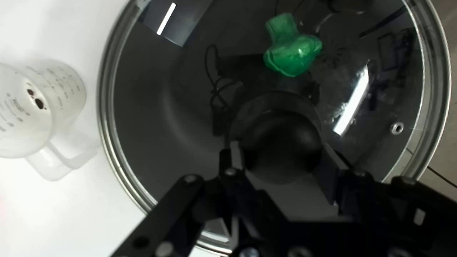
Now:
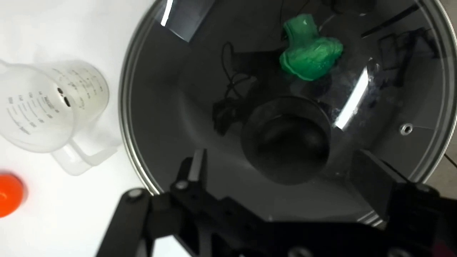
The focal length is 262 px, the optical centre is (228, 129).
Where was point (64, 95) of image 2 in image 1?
[35, 97]
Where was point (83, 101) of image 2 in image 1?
[60, 101]
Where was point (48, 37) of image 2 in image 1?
[15, 34]
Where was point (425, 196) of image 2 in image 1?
on the gripper
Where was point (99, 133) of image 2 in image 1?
[75, 136]
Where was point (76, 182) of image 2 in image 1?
[50, 190]
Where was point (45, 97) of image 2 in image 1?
[13, 99]
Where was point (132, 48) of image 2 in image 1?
[118, 42]
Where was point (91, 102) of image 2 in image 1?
[69, 102]
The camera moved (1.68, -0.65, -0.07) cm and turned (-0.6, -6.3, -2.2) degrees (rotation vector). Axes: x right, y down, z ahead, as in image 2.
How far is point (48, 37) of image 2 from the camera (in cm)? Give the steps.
In image 1: (15, 34)
Lens distortion: small
Without the rotation = (15, 34) rotated by (0.6, 6.3, 2.2) degrees = (62, 31)
Parallax in x = 62 - 48 = 14 px
Pixels from centre = 62 - 228 = -166 px
Depth = (focal length * move right - pixels from centre * move ahead) / parallax = (262 * 1.68 - (-166) * (-0.07)) / 14 = (440.16 - 11.62) / 14 = 428.54 / 14 = 30.6 cm
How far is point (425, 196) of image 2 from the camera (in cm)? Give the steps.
In image 1: it moves with the camera, so can't triangulate
Estimated depth ≈ 10.9 cm
